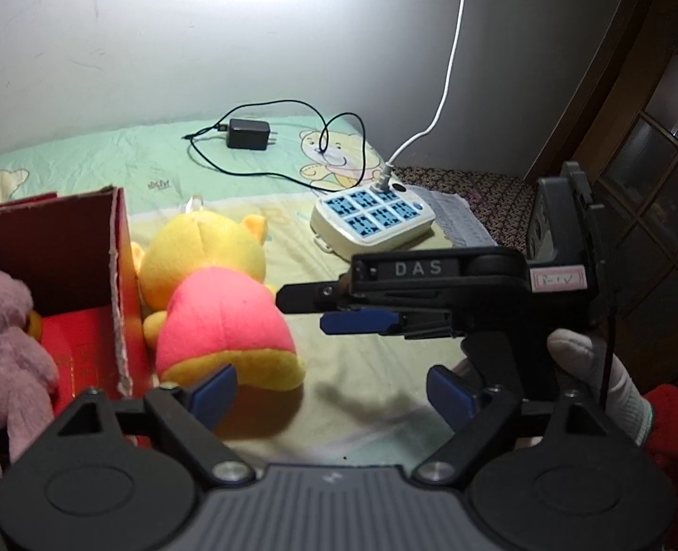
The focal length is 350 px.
[request] The surface at (458,282) and the surface at (525,135): distance? Use cm. Roughly is fine.
[reply] 119
[request] Measure the straight-line distance from the surface at (384,103) to the surface at (119,547). Use cm. Roughly is fine.
[reply] 81
[request] From the surface at (389,281), how far is the surface at (67,299)? Use cm. Roughly is fine.
[reply] 26
[request] Could you estimate how far the surface at (67,299) is from the camera? Use cm. Roughly is fine.
[reply] 23
[request] Can you tell me whether the surface at (119,547) or the surface at (384,103) is closer to the camera?
[reply] surface at (119,547)
